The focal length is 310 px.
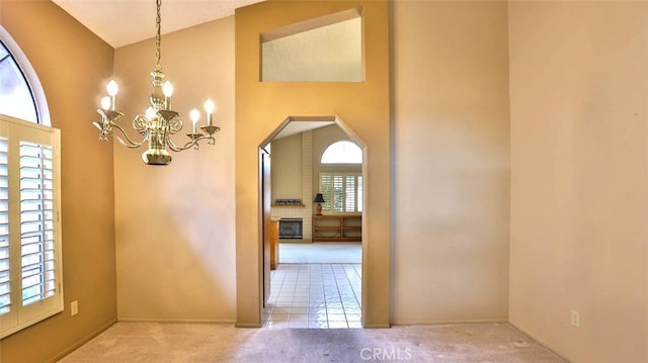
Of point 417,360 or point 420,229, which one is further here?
point 420,229

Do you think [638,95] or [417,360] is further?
[417,360]

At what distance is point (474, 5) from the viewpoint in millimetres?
3260

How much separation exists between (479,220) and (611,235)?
1.13 meters

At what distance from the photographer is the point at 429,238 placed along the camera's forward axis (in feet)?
10.6

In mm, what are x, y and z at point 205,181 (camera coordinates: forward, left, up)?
(3182, 1232, 0)

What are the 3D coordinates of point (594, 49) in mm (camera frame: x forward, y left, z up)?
(2316, -2042, 1000)

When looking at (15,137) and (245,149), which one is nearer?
(15,137)

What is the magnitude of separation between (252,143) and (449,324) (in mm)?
2768

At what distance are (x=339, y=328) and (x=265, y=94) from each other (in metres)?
2.51

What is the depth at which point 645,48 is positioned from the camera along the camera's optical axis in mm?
1975

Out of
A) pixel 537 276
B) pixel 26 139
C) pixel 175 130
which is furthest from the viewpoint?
pixel 537 276

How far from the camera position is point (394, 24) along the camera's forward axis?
128 inches

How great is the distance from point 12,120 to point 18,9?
81 centimetres

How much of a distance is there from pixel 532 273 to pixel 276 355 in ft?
8.16

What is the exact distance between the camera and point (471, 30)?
3260mm

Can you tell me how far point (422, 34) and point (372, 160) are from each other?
1.45m

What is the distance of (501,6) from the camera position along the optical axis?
327 centimetres

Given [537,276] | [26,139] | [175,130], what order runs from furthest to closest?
[537,276], [26,139], [175,130]

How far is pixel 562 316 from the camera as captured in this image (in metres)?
2.59

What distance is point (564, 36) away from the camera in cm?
259

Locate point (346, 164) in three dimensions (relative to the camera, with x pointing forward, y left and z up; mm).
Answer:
(9047, -671, 507)

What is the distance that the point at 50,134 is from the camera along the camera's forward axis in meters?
2.39
